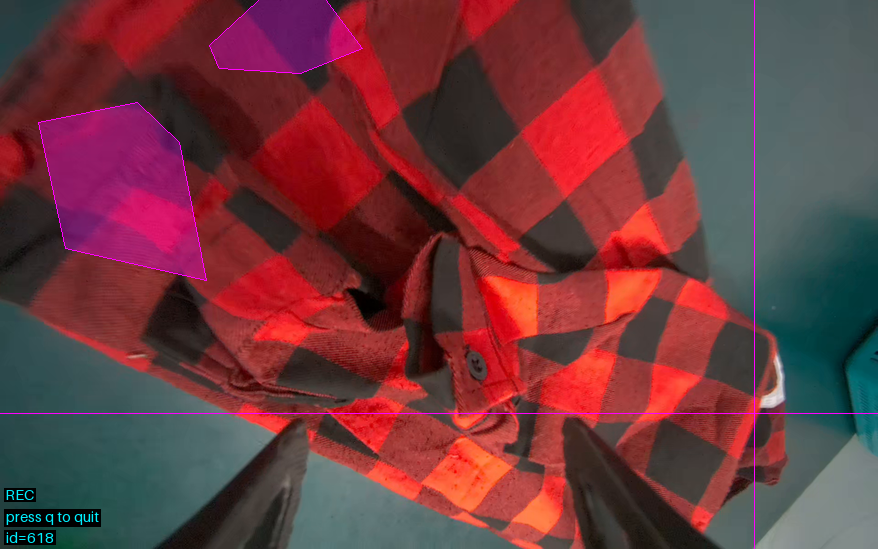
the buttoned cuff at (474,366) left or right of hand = right
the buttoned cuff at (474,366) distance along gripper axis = 3.5 cm
